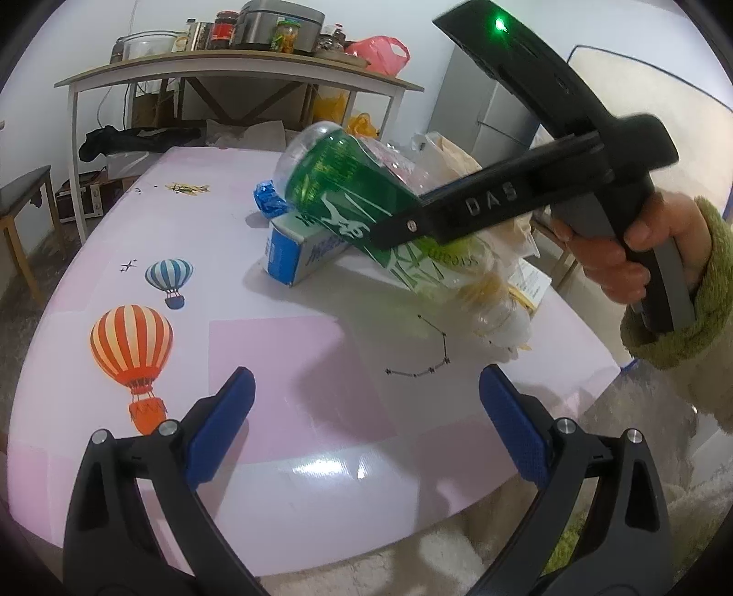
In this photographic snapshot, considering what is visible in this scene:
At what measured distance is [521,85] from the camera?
8.3 centimetres

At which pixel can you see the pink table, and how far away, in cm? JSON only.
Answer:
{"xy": [274, 357], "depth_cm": 16.2}

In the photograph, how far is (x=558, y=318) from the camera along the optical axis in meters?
0.306

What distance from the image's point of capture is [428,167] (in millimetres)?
262

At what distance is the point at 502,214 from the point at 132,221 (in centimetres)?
33.8

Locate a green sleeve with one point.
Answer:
(663, 341)

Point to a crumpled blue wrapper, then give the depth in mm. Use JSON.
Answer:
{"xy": [270, 201], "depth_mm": 281}

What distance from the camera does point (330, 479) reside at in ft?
0.376

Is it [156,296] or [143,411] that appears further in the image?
[156,296]

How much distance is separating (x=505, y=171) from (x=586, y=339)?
1.043 ft

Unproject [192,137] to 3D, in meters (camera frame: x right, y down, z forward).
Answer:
(-0.694, -0.610, 0.829)

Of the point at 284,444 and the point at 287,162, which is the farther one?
the point at 287,162

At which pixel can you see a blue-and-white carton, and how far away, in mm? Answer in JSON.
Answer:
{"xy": [293, 256], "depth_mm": 200}

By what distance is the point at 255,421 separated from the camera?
126mm

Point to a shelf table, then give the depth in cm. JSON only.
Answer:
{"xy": [229, 68], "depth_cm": 50.9}

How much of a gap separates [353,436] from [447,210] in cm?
12.4

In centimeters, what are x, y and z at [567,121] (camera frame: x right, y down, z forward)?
(8.5, -7.2, 8.0)

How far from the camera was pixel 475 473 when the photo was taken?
0.132m

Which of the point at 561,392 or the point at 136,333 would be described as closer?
the point at 136,333

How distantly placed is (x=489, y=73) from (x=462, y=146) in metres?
1.934

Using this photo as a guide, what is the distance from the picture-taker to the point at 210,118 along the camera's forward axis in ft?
4.091

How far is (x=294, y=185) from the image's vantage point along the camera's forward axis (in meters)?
0.179

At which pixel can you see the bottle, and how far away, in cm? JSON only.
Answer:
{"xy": [339, 179], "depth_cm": 17.0}
